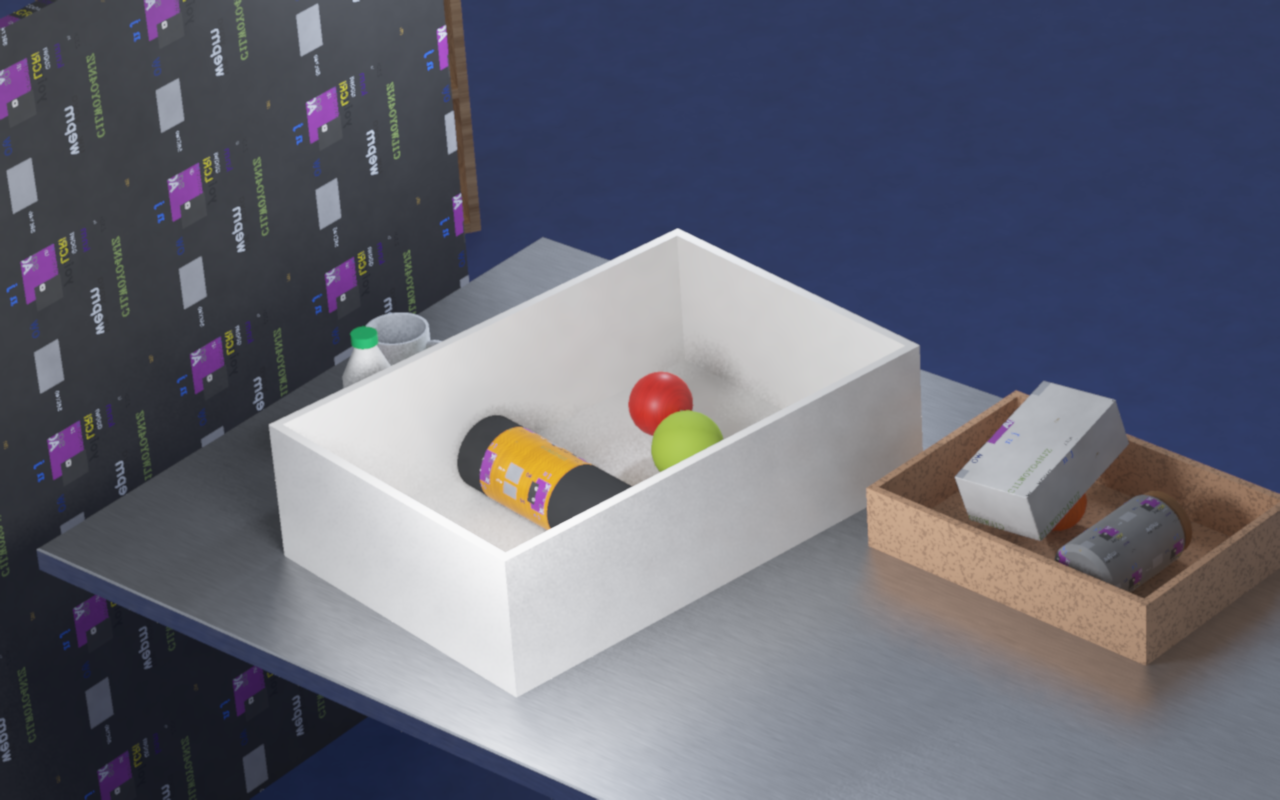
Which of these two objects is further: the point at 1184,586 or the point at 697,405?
the point at 697,405

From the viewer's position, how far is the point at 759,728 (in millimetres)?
4534

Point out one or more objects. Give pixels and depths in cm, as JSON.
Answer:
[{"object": "jar", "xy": [1131, 542], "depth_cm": 465.7}, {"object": "box", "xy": [1042, 460], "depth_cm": 471.8}]

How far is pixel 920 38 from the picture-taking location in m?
7.342

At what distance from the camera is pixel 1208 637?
15.181 ft

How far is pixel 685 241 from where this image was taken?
5.095m

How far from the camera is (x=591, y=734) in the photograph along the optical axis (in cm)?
454.3

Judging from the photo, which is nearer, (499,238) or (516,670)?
(516,670)

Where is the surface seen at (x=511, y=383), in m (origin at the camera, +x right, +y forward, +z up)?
(-0.146, 5.005, 0.019)

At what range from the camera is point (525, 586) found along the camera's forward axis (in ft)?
14.954

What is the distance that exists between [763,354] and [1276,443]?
134.3cm

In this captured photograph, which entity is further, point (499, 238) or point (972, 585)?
point (499, 238)

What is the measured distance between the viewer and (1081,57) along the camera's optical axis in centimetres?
724.5

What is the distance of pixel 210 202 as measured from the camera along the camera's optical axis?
519.7 centimetres

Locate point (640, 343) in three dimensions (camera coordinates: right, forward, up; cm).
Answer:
(0.1, 512.7, 6.6)

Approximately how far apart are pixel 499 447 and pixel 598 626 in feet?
1.031

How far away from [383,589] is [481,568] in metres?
0.208

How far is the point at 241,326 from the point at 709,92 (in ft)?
6.711
